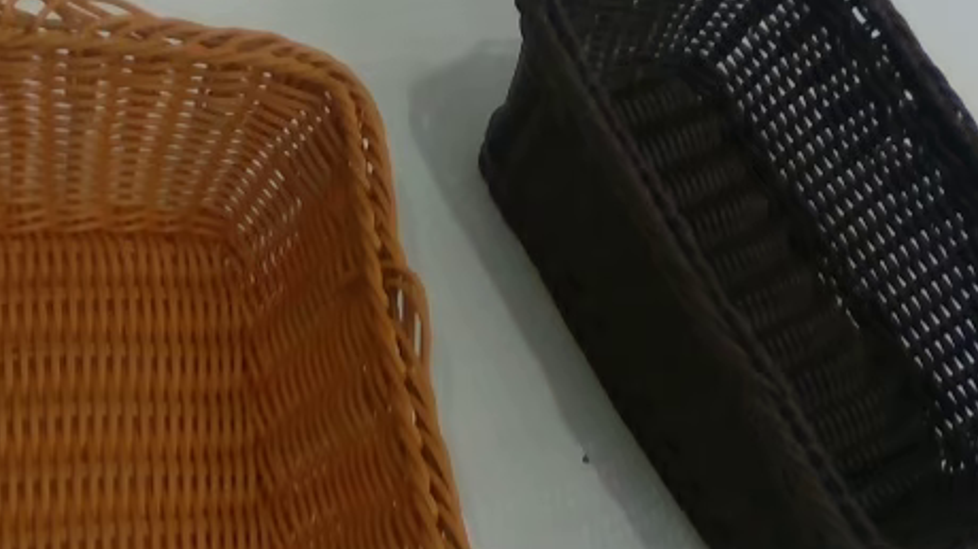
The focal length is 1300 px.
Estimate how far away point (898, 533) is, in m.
0.535
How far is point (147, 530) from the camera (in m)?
0.460
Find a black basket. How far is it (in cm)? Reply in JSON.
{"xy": [766, 256], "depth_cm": 61.2}
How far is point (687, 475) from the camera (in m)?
0.520
